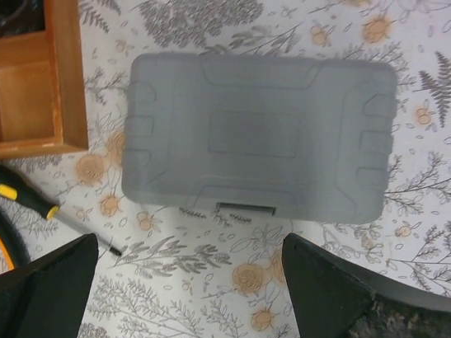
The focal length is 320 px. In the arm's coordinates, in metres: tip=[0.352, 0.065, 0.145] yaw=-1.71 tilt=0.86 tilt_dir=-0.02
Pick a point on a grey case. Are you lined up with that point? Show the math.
Grey case: pixel (272, 136)
Where the gripper would land if it went straight down: (211, 218)
Gap right in the picture ~ 0.048 m
Gap up in the picture ~ 0.063 m
Picture right, in the arm's axes = (cos(yaw), sin(yaw)) = (cos(-1.71), sin(-1.71)) = (-0.139, -0.990)
Picture up, in the arm's axes = (-sin(yaw), cos(yaw)) = (0.990, -0.139)
Move = gap right * picture right + gap up * picture up = 0.048 * (-0.139, -0.990) + 0.063 * (0.990, -0.139) = (0.056, -0.056) m
Goal = tip + move = (0.352, 0.065) + (0.056, -0.056) = (0.408, 0.009) m
Length of the move = sqrt(0.056**2 + (-0.056)**2) = 0.079 m
Lined up (within 0.02 m)? 0.079 >= 0.02, so no
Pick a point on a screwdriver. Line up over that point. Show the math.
Screwdriver: pixel (7, 183)
Where the gripper would land if it went straight down: (211, 218)
Gap right in the picture ~ -0.182 m
Gap up in the picture ~ 0.032 m
Picture right, in the arm's axes = (cos(yaw), sin(yaw)) = (cos(-1.71), sin(-1.71)) = (-0.139, -0.990)
Picture up, in the arm's axes = (-sin(yaw), cos(yaw)) = (0.990, -0.139)
Move = gap right * picture right + gap up * picture up = -0.182 * (-0.139, -0.990) + 0.032 * (0.990, -0.139) = (0.057, 0.176) m
Goal = tip + move = (0.352, 0.065) + (0.057, 0.176) = (0.409, 0.241) m
Length of the move = sqrt(0.057**2 + 0.176**2) = 0.185 m
Already lined up (within 0.02 m)? 0.185 >= 0.02, so no
